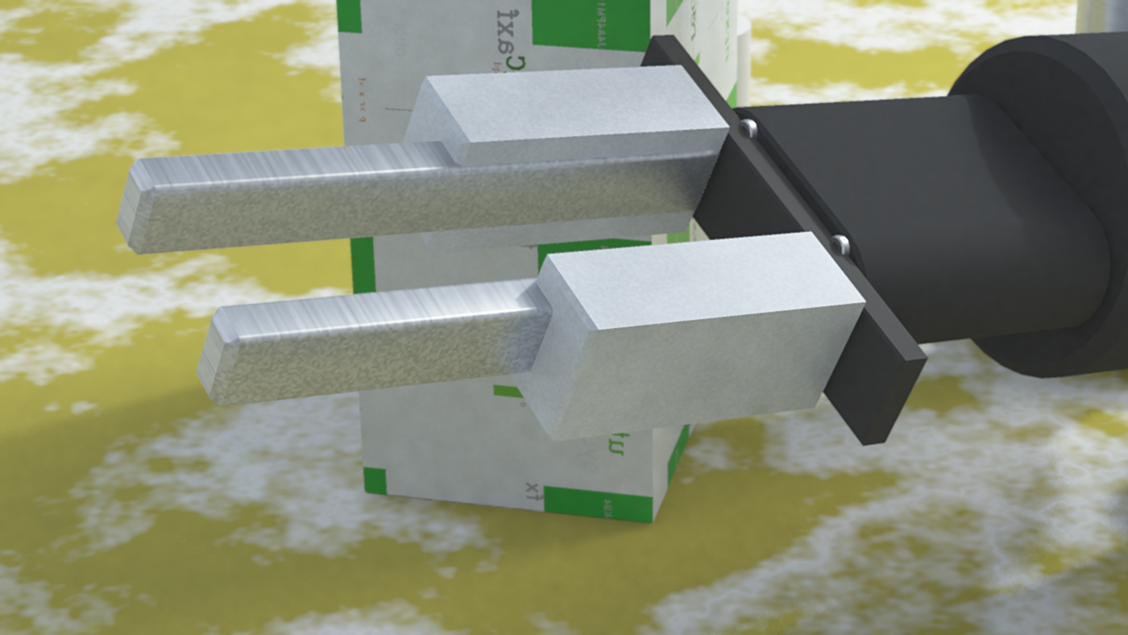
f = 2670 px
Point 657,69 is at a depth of 0.504 m.
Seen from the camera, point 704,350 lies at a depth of 0.454 m.
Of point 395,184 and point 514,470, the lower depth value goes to point 395,184.
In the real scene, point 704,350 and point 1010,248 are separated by 0.075 m, point to point.
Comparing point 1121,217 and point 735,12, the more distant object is point 735,12.
